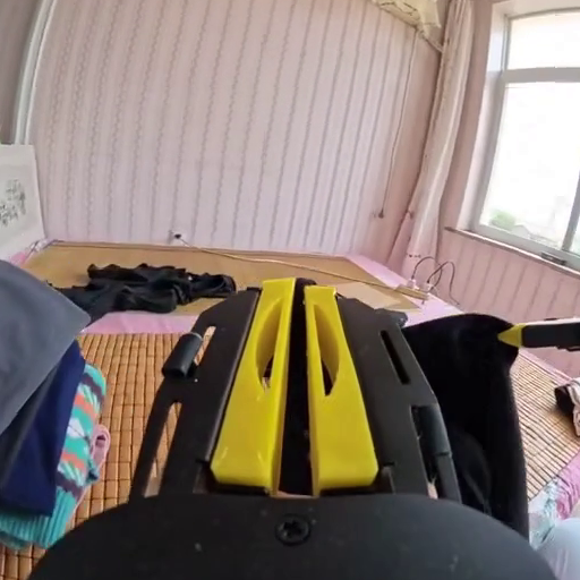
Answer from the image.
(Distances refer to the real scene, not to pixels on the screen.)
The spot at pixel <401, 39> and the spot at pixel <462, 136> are 94 centimeters apart.
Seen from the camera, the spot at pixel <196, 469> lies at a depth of 6 centimeters.
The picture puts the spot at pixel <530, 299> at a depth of 183 centimeters.
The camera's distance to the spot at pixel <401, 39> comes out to 192 centimeters.
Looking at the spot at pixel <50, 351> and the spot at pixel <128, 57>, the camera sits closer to the spot at pixel <50, 351>.
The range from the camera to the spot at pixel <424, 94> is 220 centimeters.
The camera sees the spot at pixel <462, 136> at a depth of 221 centimeters.
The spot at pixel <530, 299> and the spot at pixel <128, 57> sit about 299 centimeters from each other.
